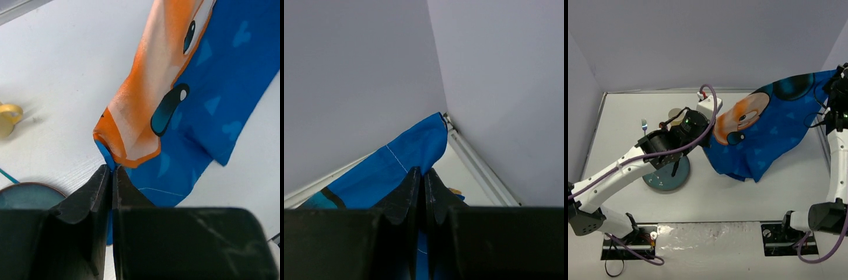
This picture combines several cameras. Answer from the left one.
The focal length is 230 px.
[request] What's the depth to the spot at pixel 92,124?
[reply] 0.47 m
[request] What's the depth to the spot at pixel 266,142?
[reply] 0.49 m
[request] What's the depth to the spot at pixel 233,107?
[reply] 0.47 m
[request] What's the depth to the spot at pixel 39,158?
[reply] 0.44 m
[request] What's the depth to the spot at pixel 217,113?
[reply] 0.46 m
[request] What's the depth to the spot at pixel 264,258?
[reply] 0.03 m
